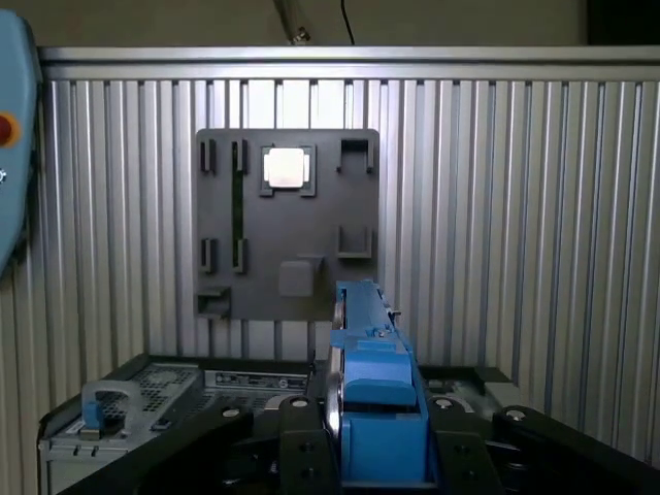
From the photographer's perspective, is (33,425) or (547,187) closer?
(547,187)

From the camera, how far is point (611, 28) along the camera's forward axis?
44.19 inches

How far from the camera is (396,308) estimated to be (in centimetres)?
46.6

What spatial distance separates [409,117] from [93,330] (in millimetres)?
448

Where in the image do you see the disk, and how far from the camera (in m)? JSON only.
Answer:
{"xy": [370, 392], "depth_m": 0.101}

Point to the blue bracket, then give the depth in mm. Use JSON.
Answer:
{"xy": [376, 434], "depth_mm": 95}

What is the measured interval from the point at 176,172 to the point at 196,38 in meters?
0.951

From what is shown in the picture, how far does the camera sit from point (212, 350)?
477mm

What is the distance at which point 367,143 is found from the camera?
434 mm

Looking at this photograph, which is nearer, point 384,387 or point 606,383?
point 384,387

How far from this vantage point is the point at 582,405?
0.467 meters

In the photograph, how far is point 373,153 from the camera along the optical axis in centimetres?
43.5

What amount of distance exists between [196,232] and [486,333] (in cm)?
35.5

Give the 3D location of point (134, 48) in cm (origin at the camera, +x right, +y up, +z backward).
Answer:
(-22.5, 22.8, -45.5)

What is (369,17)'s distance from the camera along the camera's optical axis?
1.190m

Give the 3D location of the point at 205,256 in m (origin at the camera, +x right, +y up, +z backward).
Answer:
(-0.139, -0.007, -0.445)

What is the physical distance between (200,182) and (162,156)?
0.058 meters

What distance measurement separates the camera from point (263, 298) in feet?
1.522
